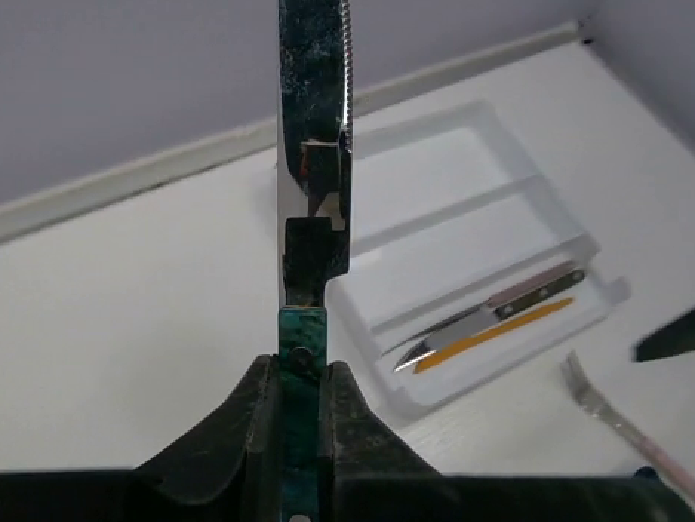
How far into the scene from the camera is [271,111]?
61.1cm

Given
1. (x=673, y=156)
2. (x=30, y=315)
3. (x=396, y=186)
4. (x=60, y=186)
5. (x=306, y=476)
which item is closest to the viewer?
(x=306, y=476)

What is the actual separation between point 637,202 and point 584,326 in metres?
0.197

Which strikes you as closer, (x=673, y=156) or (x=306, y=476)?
(x=306, y=476)

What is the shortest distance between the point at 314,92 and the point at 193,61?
0.419 meters

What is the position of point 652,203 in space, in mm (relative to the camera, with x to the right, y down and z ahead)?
(350, -65, 680)

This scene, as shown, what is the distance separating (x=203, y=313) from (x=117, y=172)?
0.544ft

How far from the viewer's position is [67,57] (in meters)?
0.428

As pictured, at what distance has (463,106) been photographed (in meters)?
0.632

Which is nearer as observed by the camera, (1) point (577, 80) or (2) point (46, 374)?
(2) point (46, 374)

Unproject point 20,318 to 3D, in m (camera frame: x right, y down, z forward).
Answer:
(-0.264, 0.046, 0.454)

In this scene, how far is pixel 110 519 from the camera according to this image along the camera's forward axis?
3.4 centimetres

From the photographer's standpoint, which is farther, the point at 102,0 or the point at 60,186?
the point at 60,186

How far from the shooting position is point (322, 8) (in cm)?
12.2

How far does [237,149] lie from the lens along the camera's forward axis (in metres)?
0.596

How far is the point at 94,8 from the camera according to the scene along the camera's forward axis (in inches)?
16.20

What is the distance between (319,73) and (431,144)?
53.3 centimetres

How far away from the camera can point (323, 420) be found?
97mm

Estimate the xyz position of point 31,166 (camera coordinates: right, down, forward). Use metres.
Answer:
(-0.269, -0.080, 0.488)

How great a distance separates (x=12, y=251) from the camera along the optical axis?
48.2 cm

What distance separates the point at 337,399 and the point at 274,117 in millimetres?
549

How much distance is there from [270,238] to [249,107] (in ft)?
0.465

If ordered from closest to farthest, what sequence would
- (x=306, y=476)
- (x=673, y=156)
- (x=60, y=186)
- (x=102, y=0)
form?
1. (x=306, y=476)
2. (x=102, y=0)
3. (x=60, y=186)
4. (x=673, y=156)
